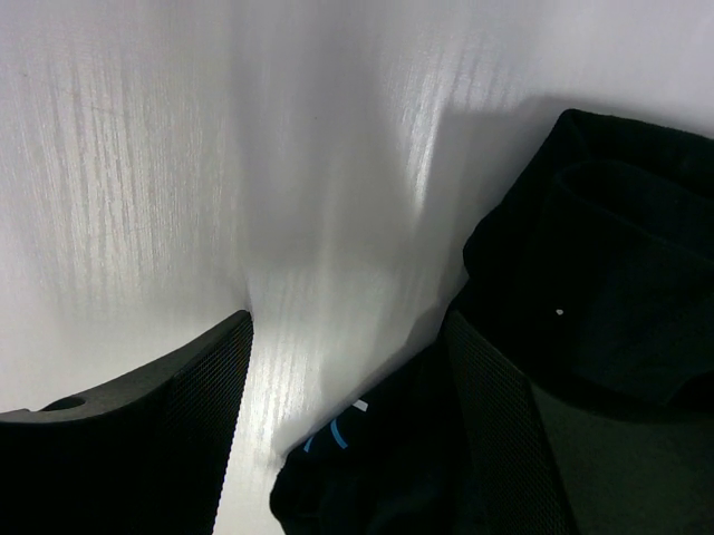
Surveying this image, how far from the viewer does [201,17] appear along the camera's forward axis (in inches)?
4.07

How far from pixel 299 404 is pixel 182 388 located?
0.299 ft

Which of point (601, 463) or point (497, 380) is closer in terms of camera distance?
point (601, 463)

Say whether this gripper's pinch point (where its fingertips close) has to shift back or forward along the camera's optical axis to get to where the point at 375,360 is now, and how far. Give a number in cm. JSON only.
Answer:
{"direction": "forward", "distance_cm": 1.9}

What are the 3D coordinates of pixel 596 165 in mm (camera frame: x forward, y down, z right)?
(115, -28, 63)

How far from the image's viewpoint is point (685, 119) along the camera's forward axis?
0.131 meters

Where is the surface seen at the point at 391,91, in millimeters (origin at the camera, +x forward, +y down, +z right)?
(117, -48, 9)

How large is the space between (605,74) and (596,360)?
0.080 m

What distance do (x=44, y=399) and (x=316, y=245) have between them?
11.8 cm

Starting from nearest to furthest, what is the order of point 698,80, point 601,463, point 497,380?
1. point 601,463
2. point 497,380
3. point 698,80

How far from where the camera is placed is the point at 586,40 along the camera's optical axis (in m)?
0.116

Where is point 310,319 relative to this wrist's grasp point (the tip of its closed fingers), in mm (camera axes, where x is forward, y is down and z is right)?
(5, -1, -13)

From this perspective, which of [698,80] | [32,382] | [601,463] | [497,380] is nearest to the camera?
[601,463]

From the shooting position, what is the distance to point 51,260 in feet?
0.429

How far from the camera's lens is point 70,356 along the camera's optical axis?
0.493 feet

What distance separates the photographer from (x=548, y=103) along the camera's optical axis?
124 mm

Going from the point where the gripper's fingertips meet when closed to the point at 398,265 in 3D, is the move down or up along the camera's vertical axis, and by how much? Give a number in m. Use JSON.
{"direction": "up", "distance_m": 0.020}

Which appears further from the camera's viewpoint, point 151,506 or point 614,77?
point 614,77

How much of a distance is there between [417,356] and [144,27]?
13.1cm

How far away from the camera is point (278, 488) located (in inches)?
7.26

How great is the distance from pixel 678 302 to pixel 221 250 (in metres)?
0.127

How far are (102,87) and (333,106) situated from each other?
58 millimetres

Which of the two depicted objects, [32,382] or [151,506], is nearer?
[151,506]

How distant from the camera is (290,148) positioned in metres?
0.122

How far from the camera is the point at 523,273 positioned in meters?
0.125

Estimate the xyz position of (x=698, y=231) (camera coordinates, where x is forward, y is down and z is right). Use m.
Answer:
(0.114, -0.010, 0.090)

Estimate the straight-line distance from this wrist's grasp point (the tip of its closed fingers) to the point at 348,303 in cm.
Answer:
0.7
